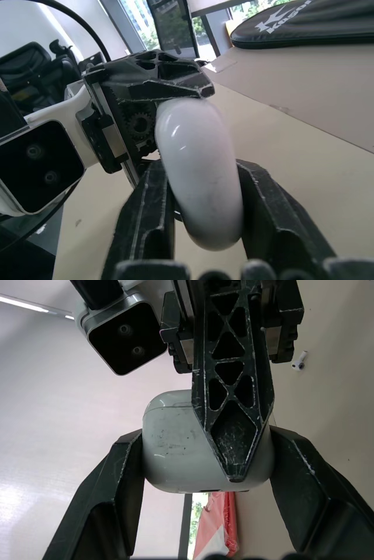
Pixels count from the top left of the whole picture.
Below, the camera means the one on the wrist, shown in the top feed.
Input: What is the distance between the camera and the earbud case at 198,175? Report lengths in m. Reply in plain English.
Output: I'd estimate 0.063 m.
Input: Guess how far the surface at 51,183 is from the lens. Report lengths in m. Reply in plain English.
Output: Depth: 0.124 m.
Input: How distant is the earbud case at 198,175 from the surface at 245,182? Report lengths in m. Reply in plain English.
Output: 0.020 m
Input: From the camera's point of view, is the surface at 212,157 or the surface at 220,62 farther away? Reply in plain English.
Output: Probably the surface at 220,62.
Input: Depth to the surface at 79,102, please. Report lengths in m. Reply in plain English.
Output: About 0.139 m from the camera.
